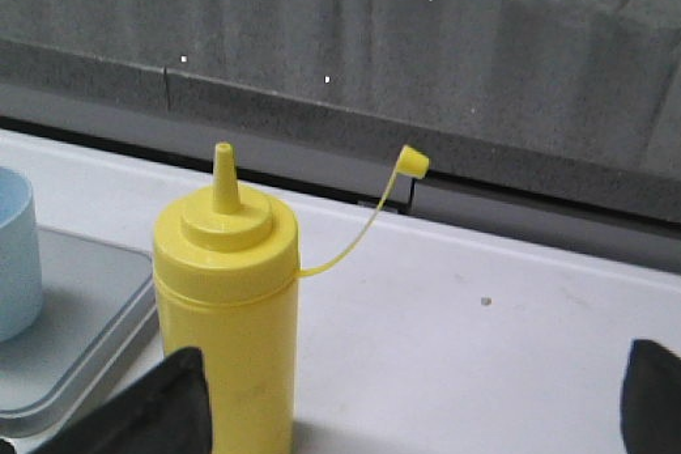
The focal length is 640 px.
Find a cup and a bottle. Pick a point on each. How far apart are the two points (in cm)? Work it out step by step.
Cup: at (21, 289), depth ~ 35.6 cm
Bottle: at (228, 271), depth ~ 26.1 cm
Gap in the image plane ~ 14.1 cm
Depth gap = 35.6 - 26.1 = 9.5 cm
Distance = sqrt(gap in the image plane**2 + depth gap**2) = sqrt(14.1**2 + 9.5**2) = 17.0 cm
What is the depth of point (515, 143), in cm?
52.9
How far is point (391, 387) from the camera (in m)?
0.427
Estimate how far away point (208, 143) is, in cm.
60.0
